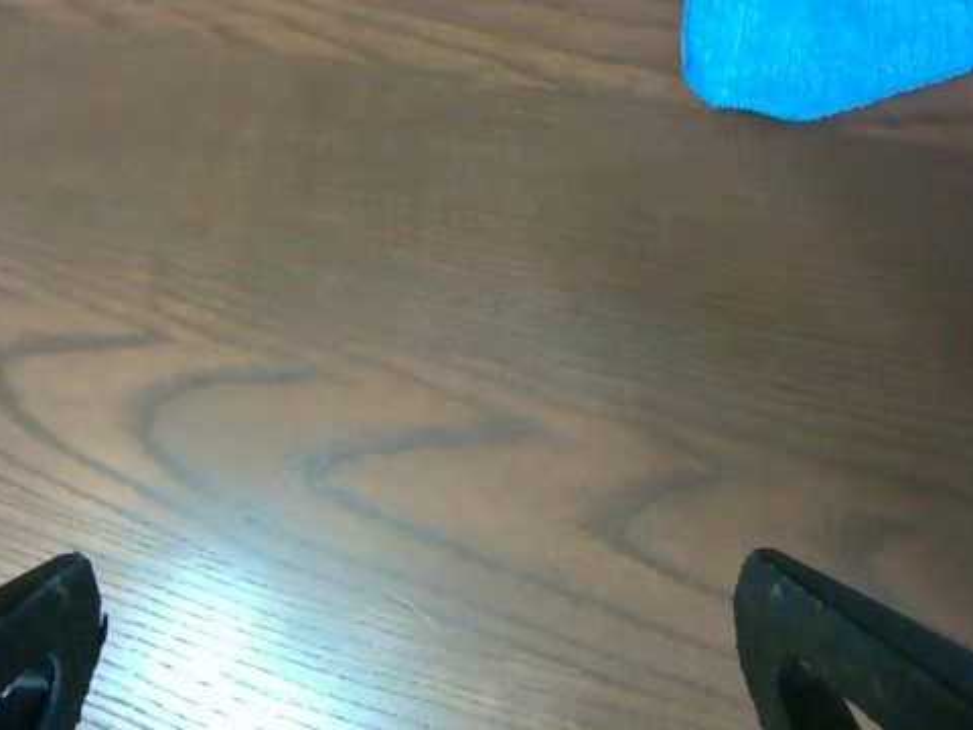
[request] Measured only along the gripper's pointing direction, how far away from the fingertips is the blue cloth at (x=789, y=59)?
[a] 8.0 cm
[b] 28.3 cm
[c] 4.3 cm
[d] 15.1 cm
[reply] b
[request] Sideways and up-down adjustment to point the claw at the blue cloth?
[a] right 18.6 cm, up 7.3 cm
[b] left 18.6 cm, down 7.3 cm
[c] right 18.6 cm, down 7.3 cm
[d] left 18.6 cm, up 7.3 cm
[reply] a
